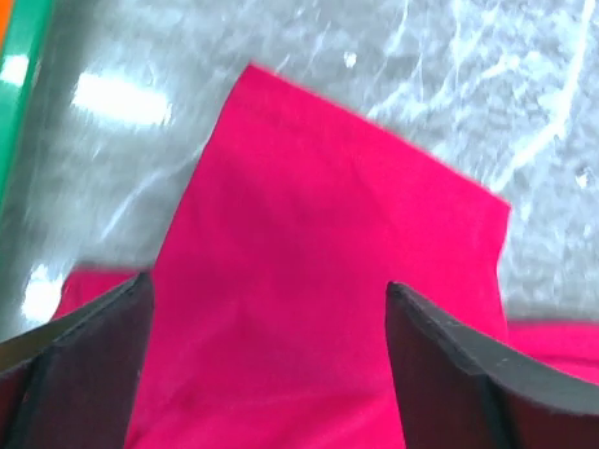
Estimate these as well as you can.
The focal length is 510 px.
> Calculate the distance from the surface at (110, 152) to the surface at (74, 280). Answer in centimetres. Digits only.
6.5
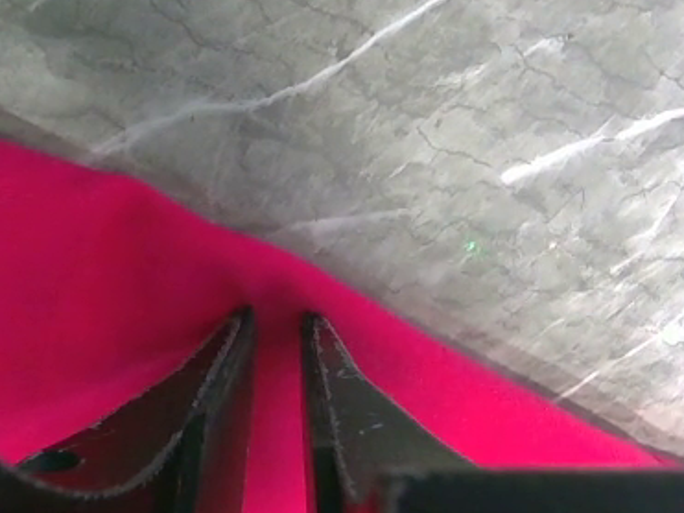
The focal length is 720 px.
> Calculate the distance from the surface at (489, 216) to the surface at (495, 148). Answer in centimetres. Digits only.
1.7
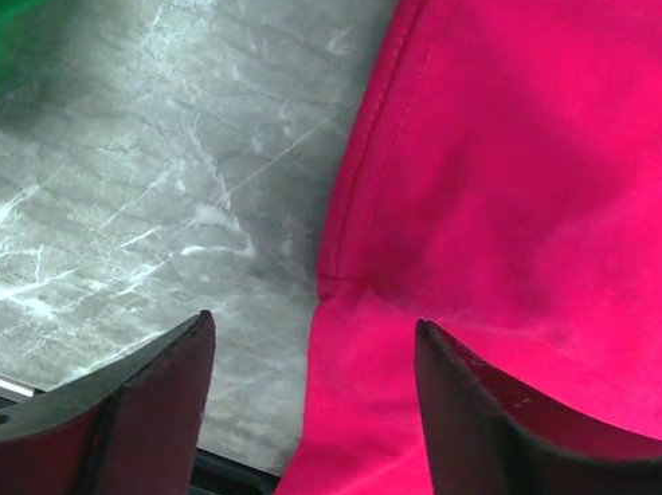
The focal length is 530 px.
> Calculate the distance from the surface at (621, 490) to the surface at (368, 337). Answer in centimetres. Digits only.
14.3
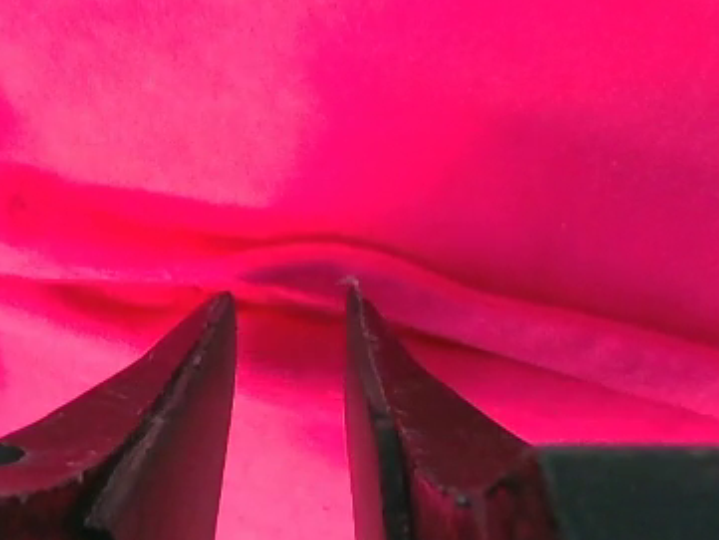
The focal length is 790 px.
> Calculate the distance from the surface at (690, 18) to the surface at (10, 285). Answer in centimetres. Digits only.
14.1
